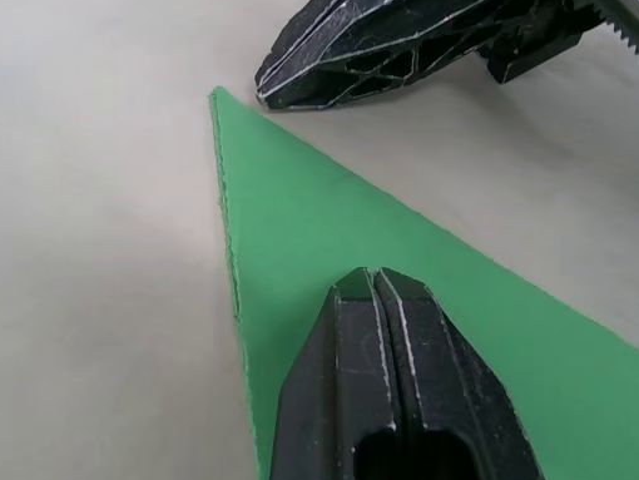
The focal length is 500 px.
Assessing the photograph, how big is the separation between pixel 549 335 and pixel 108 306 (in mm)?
91

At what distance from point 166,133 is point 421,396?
92 mm

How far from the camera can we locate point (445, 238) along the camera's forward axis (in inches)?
4.59

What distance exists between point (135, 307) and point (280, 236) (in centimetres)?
3.3

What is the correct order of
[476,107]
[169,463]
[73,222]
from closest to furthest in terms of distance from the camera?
[169,463], [73,222], [476,107]

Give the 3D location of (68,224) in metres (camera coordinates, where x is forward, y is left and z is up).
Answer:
(0.108, 0.054, 0.003)

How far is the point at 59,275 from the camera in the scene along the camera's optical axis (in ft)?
0.333

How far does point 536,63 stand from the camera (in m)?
0.154

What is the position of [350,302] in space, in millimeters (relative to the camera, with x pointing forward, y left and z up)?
(74, -5, -9)

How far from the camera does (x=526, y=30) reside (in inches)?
5.12

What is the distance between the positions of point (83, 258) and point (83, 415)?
0.033m

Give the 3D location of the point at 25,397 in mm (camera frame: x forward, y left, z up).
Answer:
(89, 53, -28)

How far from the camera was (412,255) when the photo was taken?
4.30 inches

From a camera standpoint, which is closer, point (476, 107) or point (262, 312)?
point (262, 312)

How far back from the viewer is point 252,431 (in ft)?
0.289

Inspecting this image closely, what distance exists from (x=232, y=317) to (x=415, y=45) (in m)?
0.074

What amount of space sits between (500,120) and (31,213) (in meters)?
0.124

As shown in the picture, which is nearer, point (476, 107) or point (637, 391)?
point (637, 391)

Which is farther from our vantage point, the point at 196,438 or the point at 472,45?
the point at 472,45

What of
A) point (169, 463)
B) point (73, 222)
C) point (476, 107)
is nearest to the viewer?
point (169, 463)

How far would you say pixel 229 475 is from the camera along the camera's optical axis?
0.279 ft

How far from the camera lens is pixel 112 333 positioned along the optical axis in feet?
0.314

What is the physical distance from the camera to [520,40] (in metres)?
0.135
